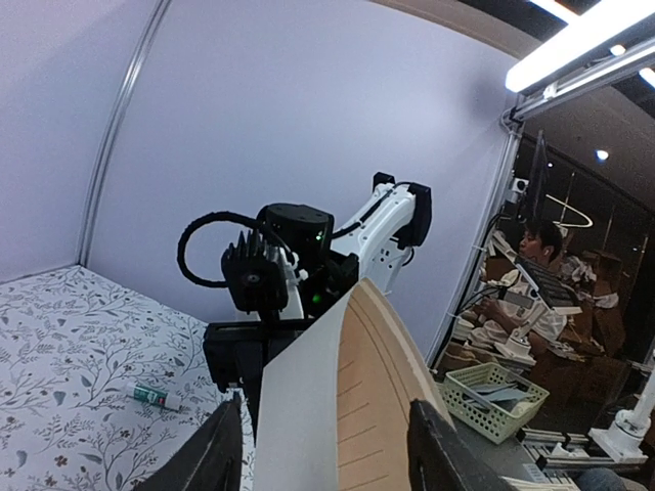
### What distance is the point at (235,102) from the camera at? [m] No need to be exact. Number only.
0.81

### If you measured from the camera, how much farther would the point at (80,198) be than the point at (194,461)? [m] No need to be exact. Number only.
0.73

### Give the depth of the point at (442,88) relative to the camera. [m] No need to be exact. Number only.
0.78

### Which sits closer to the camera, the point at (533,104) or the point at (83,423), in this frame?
point at (83,423)

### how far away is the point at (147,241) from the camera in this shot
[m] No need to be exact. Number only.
0.85

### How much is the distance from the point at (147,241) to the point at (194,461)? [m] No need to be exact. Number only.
0.91

